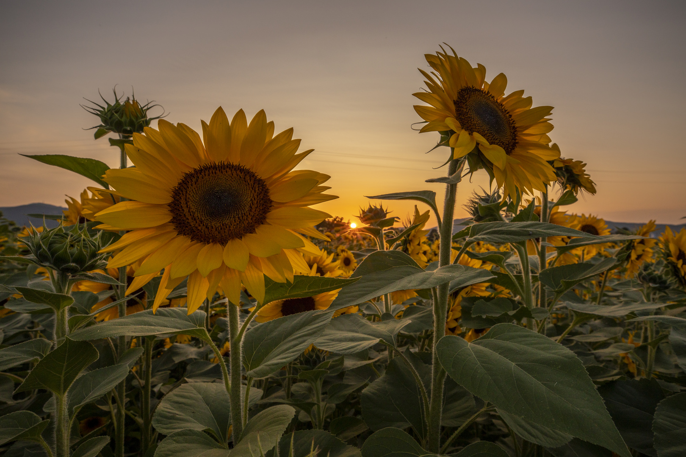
Looking at the picture, what's the actual width of the sunflower located at (215, 206)? Answer: About 23.7 centimetres.
Check the length of the sunflower bud located at (66, 249). Answer: About 8.6 centimetres.
How wide do my fingers need to spread to hold the dark brown seed disc located at (219, 203)? Answer: About 10.1 centimetres.
Range to the hairy green stem located at (234, 371)? Answer: About 44.5 centimetres.
